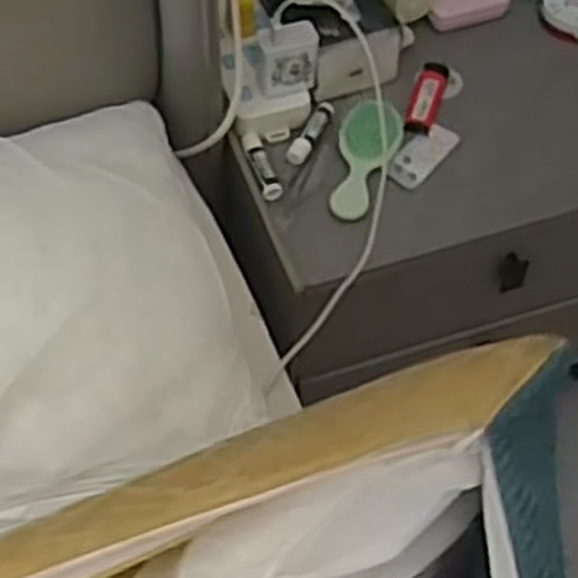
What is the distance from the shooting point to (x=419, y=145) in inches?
33.22

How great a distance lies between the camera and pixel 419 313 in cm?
83.8

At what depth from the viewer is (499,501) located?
1.107ft

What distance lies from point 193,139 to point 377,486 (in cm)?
50.6

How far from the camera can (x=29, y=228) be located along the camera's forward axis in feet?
2.010

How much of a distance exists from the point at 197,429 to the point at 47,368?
3.97 inches

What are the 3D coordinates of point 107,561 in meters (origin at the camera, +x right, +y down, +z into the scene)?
(-0.061, 0.091, 0.320)

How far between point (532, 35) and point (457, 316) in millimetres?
293

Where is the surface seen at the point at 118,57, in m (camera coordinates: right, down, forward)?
(-0.128, -0.174, 0.703)

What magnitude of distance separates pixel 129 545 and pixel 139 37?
1.559ft

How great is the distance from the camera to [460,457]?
0.347 metres

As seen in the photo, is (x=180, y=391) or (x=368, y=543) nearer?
(x=368, y=543)

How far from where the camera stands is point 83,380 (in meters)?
0.585

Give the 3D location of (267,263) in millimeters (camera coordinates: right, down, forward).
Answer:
(-18, -21, 782)

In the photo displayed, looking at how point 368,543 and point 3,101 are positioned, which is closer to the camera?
point 368,543

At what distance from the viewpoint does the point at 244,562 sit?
32.7 centimetres

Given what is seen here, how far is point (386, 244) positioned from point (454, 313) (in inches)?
4.28

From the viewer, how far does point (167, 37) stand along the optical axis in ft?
2.335

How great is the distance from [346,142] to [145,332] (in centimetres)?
30.9

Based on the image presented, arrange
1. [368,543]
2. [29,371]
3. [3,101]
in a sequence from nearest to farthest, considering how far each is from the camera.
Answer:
1. [368,543]
2. [29,371]
3. [3,101]

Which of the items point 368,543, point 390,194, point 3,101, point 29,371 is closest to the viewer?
point 368,543

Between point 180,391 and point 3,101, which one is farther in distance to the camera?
point 3,101

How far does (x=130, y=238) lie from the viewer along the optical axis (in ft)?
2.085
